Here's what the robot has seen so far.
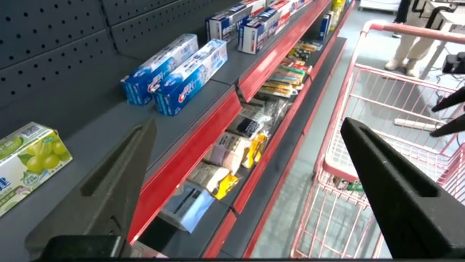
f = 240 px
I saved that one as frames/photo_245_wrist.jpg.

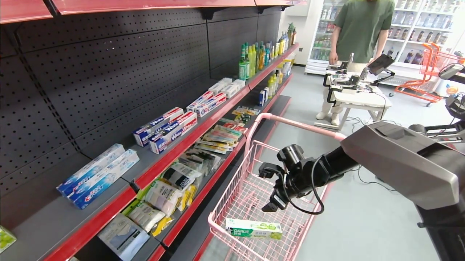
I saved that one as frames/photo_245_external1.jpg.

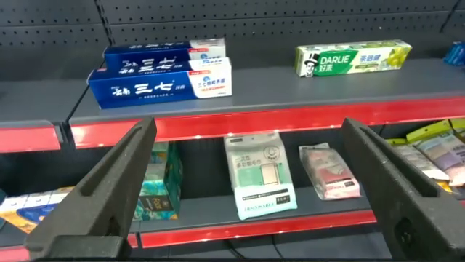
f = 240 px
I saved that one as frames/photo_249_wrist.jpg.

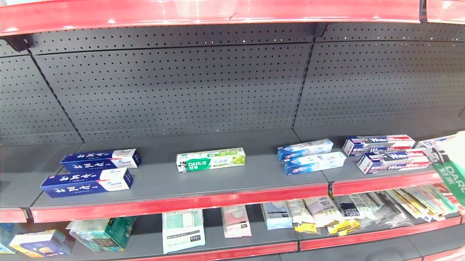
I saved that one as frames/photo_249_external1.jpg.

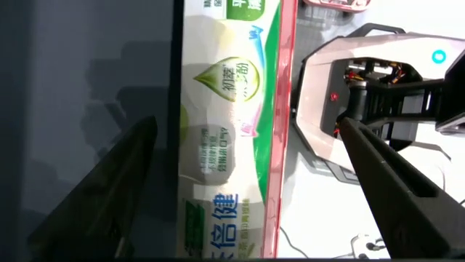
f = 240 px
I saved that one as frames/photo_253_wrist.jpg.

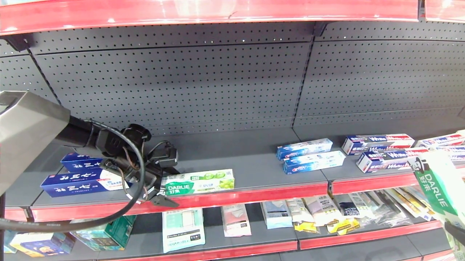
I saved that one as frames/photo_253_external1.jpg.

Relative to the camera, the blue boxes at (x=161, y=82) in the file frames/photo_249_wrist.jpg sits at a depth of thirty-nine centimetres.
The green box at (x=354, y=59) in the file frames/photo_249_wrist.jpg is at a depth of forty-six centimetres.
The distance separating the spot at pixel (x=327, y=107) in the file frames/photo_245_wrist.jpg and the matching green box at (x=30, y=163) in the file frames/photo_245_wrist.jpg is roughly one hundred eighty-five centimetres.
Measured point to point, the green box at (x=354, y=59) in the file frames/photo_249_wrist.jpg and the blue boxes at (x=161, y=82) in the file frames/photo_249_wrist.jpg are thirty-seven centimetres apart.
